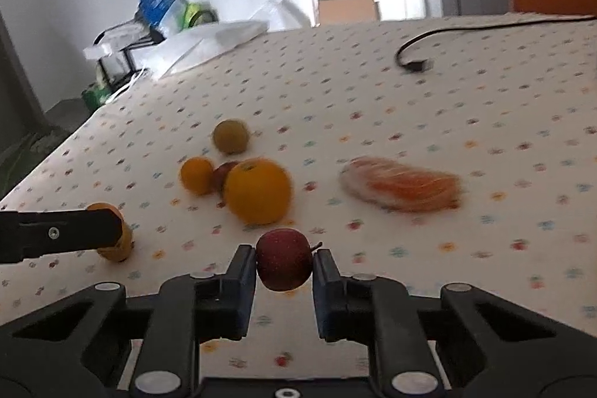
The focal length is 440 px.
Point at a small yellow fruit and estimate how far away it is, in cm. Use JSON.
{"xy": [231, 136], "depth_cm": 32.2}
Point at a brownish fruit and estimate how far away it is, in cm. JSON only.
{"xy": [282, 250], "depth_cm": 12.6}
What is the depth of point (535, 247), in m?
0.190
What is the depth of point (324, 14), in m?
1.747
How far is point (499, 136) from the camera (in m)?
0.272
